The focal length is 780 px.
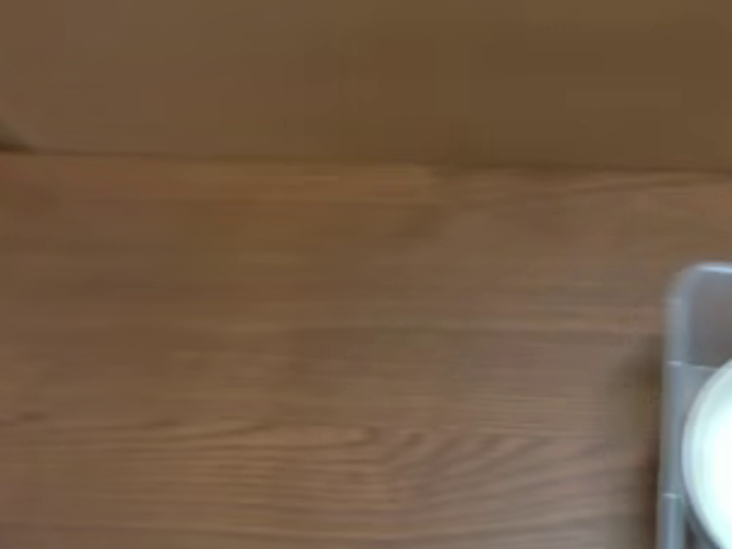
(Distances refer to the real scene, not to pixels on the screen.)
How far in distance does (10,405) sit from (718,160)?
23.96 inches

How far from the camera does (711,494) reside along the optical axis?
17.92 inches

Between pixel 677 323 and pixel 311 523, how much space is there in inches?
11.78

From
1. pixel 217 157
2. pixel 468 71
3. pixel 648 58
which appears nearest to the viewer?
pixel 648 58

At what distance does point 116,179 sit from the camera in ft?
2.540

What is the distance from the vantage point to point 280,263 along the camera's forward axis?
69.3 cm

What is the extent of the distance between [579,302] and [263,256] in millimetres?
270

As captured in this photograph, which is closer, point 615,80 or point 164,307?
point 615,80

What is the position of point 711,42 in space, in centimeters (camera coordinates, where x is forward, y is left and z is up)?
(52.8, -24.3, 16.7)

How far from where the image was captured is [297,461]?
1.971 feet

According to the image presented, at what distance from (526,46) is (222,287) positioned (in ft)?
1.041

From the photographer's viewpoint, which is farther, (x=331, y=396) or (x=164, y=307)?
(x=164, y=307)

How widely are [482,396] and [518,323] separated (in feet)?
0.222

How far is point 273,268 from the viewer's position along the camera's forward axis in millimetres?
692

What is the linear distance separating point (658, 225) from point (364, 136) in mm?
263

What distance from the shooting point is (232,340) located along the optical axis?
2.180 ft

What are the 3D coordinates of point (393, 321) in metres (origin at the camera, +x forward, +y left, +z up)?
(0.643, -0.024, -0.038)

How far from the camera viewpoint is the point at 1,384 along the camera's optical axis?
0.689 meters

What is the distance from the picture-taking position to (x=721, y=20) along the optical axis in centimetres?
51.0

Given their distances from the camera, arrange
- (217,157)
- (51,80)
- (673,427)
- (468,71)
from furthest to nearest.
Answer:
(217,157) → (51,80) → (468,71) → (673,427)

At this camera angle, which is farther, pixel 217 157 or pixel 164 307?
pixel 217 157

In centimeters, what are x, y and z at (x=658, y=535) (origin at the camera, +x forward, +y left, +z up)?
(51.2, -20.3, -18.3)

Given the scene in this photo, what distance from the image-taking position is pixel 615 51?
554mm
